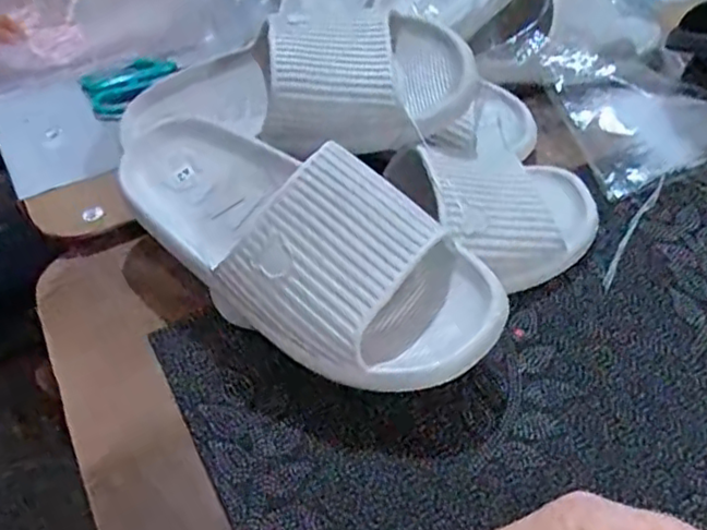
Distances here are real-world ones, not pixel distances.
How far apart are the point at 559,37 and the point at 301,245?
0.36 m

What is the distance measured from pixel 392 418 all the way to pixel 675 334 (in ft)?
0.65

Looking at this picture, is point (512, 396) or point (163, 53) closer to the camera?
point (512, 396)

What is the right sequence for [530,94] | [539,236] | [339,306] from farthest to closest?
1. [530,94]
2. [539,236]
3. [339,306]

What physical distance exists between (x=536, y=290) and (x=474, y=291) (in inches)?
3.67

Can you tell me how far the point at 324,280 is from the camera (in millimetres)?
380

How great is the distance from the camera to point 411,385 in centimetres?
38.3

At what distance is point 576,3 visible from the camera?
2.150 ft

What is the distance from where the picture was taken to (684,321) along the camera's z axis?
458mm

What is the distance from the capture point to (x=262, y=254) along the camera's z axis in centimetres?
38.2

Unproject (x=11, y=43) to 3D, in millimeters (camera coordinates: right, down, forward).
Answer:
(-331, -215, 675)

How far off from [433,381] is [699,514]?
0.15 m

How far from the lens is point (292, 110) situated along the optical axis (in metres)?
0.46

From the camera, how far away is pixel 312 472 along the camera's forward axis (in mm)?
384

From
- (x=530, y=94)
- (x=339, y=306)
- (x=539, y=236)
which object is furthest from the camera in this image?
(x=530, y=94)

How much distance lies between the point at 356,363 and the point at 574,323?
0.16 m

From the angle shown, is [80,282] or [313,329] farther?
[80,282]

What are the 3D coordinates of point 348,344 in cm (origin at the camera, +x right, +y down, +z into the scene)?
(-0.3, 4.3, 37.9)

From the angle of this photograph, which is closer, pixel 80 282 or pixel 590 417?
pixel 590 417

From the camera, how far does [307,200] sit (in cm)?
38.4

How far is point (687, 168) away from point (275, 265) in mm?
364

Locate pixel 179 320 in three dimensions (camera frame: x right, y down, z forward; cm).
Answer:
(-11.5, 3.6, 46.1)

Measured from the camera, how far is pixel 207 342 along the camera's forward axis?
446 millimetres
